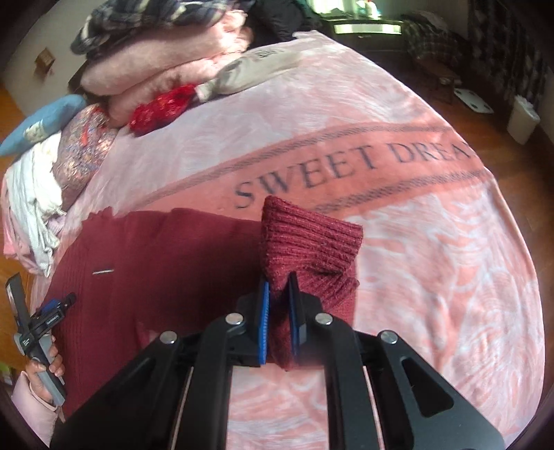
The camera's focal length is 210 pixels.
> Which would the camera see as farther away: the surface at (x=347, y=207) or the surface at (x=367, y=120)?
the surface at (x=367, y=120)
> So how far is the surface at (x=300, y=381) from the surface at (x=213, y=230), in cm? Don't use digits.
nineteen centimetres
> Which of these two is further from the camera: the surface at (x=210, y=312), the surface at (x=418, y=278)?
the surface at (x=210, y=312)
